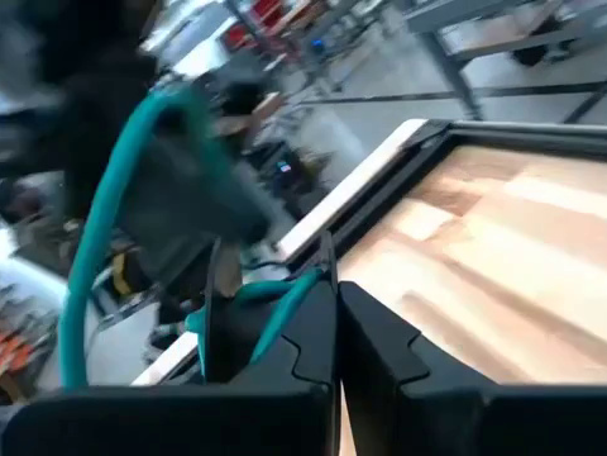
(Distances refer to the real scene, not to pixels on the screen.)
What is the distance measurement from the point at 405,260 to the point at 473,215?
0.082 meters

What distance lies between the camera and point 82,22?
158 millimetres

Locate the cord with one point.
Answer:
[280, 321]

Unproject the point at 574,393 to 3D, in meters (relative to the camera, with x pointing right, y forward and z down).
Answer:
(0.023, 0.035, 0.014)

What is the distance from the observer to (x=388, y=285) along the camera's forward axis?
0.425 meters

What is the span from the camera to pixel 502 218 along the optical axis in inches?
15.11

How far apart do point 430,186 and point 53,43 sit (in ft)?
1.424

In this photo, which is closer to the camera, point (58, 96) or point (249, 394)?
point (249, 394)

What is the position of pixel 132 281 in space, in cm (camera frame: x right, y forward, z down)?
(-88.8, 210.0, 27.8)

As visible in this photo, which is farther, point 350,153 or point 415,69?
point 415,69

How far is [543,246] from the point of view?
32.9cm

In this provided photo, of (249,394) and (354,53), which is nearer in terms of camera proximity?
(249,394)

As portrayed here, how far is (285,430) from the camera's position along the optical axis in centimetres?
3.4

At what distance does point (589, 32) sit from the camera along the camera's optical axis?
118.3cm

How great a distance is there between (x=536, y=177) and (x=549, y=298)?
0.479 ft

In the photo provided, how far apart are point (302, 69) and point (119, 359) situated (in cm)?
368.6

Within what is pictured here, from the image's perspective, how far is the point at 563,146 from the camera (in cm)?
38.3

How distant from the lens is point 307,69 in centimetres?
486.1
